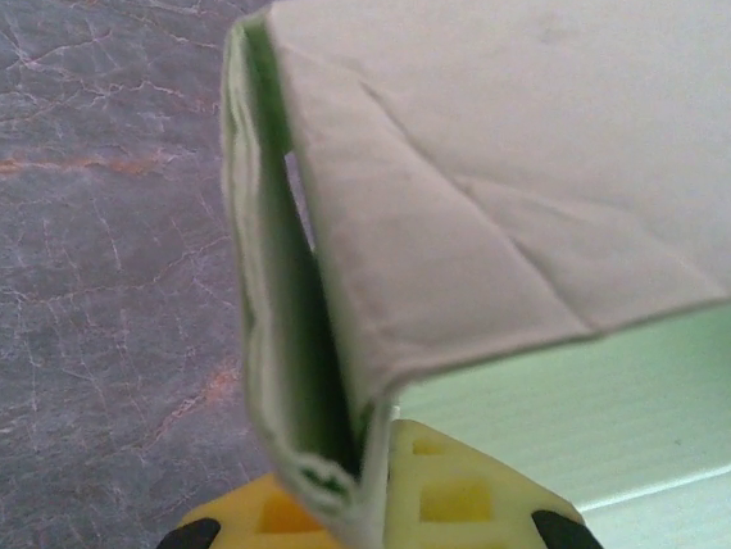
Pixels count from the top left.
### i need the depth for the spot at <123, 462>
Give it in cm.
17.1 cm

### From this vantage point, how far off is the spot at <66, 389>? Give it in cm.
16.8 cm

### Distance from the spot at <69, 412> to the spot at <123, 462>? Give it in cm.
2.4 cm

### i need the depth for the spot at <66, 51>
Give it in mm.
214 mm

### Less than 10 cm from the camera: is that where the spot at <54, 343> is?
no

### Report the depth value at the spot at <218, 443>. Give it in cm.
19.4 cm

